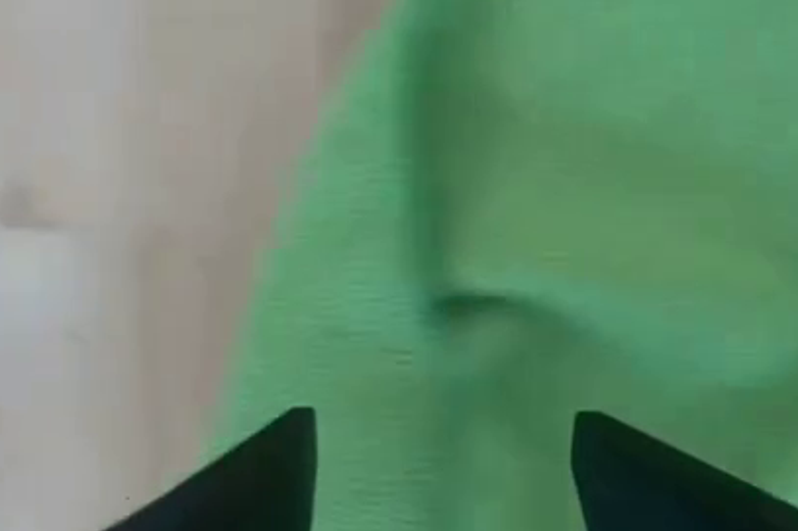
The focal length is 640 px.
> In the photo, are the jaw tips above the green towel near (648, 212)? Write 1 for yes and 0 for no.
0
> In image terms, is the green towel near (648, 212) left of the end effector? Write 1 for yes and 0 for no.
0
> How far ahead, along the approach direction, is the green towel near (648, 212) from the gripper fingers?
31 mm
